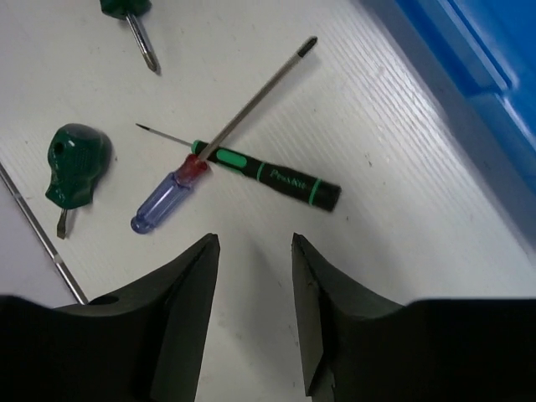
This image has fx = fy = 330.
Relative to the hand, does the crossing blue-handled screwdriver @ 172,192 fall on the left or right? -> left
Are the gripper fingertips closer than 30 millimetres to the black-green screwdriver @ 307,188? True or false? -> false
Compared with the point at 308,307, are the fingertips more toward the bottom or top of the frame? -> top
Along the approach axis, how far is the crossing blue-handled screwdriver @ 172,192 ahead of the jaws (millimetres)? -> 61 millimetres
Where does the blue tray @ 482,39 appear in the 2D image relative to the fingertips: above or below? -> above
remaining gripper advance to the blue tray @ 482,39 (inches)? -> 1.7 inches
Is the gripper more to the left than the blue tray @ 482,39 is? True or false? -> true
